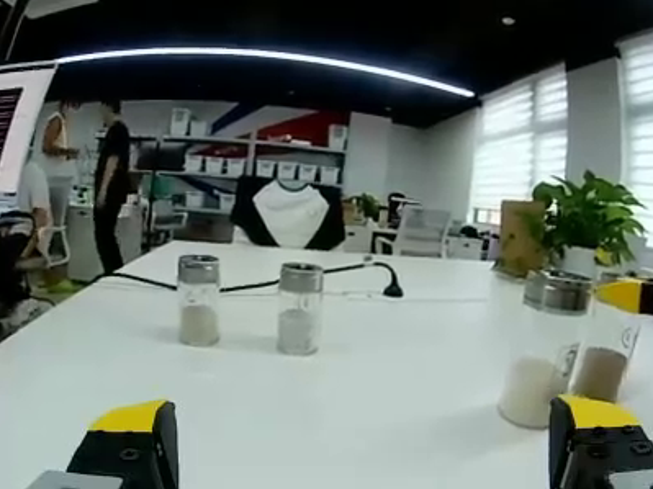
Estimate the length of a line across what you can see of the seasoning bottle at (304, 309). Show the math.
Actual span ≈ 4.2 cm
Edge pixels: (279, 308), (322, 310)
Apparent span = √((322 − 279)² + (310 − 308)²) = 43 px
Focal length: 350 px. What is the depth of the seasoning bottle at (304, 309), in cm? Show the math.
Depth = focal length × actual span ÷ apparent span = 350 × 4.2 ÷ 43 = 34.2 cm
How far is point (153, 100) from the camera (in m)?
4.061
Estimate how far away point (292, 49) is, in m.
3.372
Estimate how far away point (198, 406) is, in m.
0.210
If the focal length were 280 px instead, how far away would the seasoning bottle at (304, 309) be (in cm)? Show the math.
Depth = focal length × actual span ÷ apparent span = 280 × 4.2 ÷ 43 = 27.3 cm
